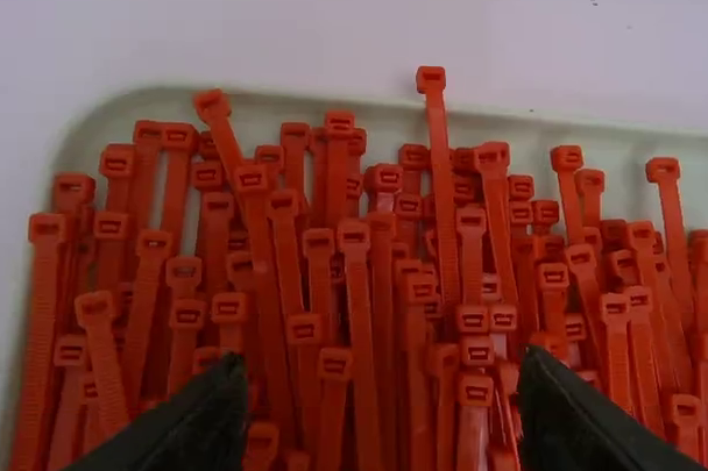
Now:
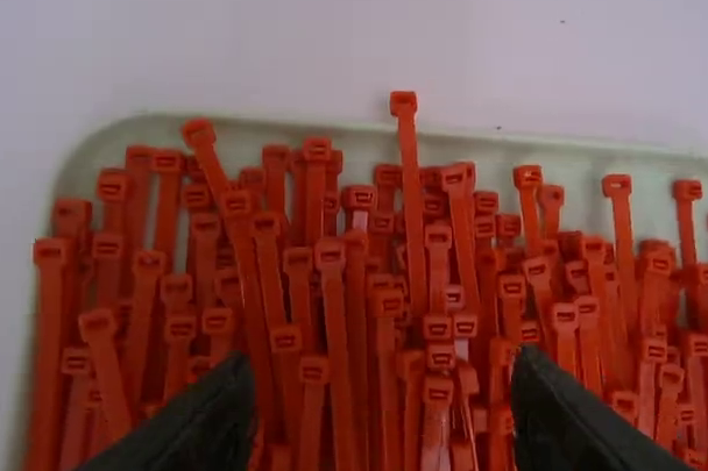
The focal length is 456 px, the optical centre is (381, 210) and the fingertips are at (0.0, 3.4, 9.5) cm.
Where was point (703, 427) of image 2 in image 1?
out of view
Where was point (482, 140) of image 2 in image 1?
[516, 119]
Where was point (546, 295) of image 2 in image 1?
[592, 286]
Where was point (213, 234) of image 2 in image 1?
[226, 214]
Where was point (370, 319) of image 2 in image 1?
[398, 308]
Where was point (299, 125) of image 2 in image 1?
[320, 100]
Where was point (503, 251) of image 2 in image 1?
[542, 238]
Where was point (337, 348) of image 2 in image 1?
[361, 340]
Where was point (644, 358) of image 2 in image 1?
[705, 357]
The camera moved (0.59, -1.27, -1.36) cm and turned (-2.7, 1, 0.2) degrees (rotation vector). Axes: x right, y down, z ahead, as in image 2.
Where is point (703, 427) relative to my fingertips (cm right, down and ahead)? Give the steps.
Same point in image 1: out of view, so can't triangulate
Depth ≈ 15.6 cm
Right of the camera ≈ 11.2 cm
Down from the camera ≈ 7.5 cm
Offset = (right, down, depth) − fingertips = (11.2, 7.5, 15.6) − (0.0, 3.4, 9.5) = (11.2, 4.1, 6.1) cm
Would closing now pinch that exact spot? no
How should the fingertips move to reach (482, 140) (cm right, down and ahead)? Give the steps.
Same point in image 1: (516, 119)
Lens distortion: small
Corrected for the turn = (516, 119) rotated by (2.7, -1, -0.2) degrees = (508, 96)
Shift in y = 96 − 140 = -44 px
Pixels from centre = 96 − 210 = -114 px
Depth = (focal length × move down − pixels from centre × move ahead) / shift = (456 × (-1.27) − (-114) × (-1.36)) / (-44) = (-579.12 − 155.04) / (-44) = -734.16 / (-44) = 16.7 cm
Right of the camera = (x − centre x) × depth / focal length = (482 − 381) × 16.7 / 456 = 3.7 cm
Down from the camera = (y − centre y) × depth / focal length = (140 − 210) × 16.7 / 456 = -2.6 cm
Offset = (right, down, depth) − fingertips = (3.7, -2.6, 16.7) − (0.0, 3.4, 9.5) = (3.7, -6.0, 7.2) cm
Would closing now pinch that exact spot? no
